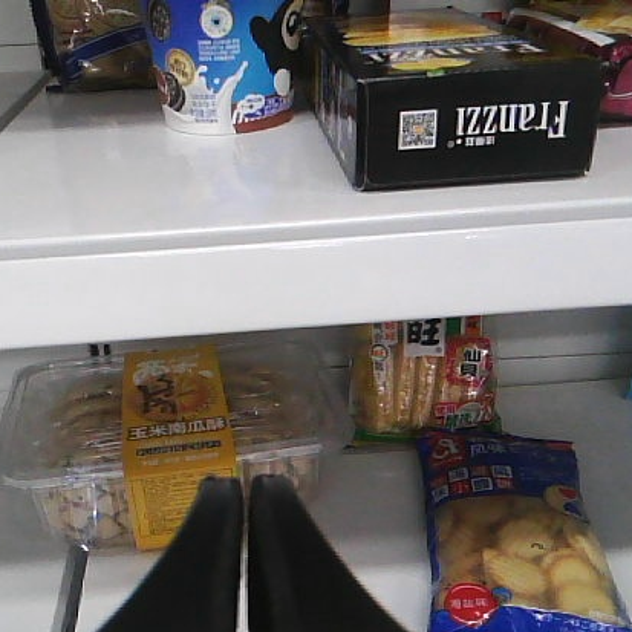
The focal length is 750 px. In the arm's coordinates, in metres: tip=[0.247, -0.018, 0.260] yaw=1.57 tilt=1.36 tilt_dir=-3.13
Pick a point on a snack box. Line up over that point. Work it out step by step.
Snack box: pixel (430, 98)
Spot straight below the gripper: below the picture
Offset right in the picture ≈ 0.066 m
Offset up in the picture ≈ 0.178 m
Picture right, in the arm's axes = (cos(yaw), sin(yaw)) = (cos(1.57), sin(1.57)) = (0.001, 1.000)
Picture up, in the arm's axes = (-sin(yaw), cos(yaw)) = (-1.000, 0.001)
Move = offset right × picture right + offset up × picture up = 0.066 × (0.001, 1.000) + 0.178 × (-1.000, 0.001) = (-0.178, 0.066) m
Goal = tip + move = (0.247, -0.018) + (-0.178, 0.066) = (0.069, 0.048) m
Distance to move = √((-0.178)² + 0.066²) = 0.190 m
Already lined up (within 0.02 m)? 0.190 ≥ 0.02, so no
